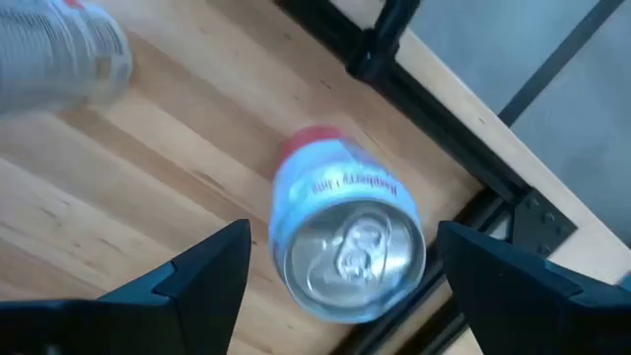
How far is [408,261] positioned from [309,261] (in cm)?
4.1

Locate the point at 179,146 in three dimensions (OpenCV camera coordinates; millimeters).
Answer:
(-96, -22, 215)

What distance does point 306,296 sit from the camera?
5.03 inches

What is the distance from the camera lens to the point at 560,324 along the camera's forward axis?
0.192ft

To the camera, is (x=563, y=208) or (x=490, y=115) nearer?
(x=490, y=115)

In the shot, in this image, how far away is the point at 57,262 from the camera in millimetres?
230

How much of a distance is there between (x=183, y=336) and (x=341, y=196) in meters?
0.070

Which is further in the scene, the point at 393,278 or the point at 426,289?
the point at 426,289

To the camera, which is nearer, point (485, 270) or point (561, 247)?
point (485, 270)

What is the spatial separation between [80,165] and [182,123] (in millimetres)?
74

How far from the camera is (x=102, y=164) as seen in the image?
0.213 metres

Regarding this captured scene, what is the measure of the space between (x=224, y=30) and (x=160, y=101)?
0.061 metres

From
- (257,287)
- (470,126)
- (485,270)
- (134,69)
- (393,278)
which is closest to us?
(485,270)

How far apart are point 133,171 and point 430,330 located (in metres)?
0.270

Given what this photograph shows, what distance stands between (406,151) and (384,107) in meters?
0.037

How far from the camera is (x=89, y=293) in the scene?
0.241 m

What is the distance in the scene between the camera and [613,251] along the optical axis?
0.280 m

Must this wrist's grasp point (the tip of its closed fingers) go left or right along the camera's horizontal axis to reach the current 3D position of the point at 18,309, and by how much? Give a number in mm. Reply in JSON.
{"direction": "left", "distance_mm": 43}

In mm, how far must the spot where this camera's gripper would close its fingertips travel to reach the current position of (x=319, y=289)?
35

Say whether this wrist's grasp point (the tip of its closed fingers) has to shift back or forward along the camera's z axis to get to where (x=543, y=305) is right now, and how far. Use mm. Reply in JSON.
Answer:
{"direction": "back", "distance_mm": 47}

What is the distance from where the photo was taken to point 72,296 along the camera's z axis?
9.45 inches

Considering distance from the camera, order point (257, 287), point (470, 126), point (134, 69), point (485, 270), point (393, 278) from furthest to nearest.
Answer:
point (257, 287)
point (470, 126)
point (134, 69)
point (393, 278)
point (485, 270)

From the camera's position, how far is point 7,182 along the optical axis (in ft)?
0.687

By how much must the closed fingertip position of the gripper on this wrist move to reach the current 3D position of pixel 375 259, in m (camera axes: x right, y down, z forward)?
(0.011, 0.014, 0.021)

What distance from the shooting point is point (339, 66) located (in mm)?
212

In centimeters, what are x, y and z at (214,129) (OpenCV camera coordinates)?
(-7.2, -3.3, 21.5)

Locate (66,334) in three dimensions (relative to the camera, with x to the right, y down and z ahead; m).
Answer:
(-0.028, 0.017, 0.035)
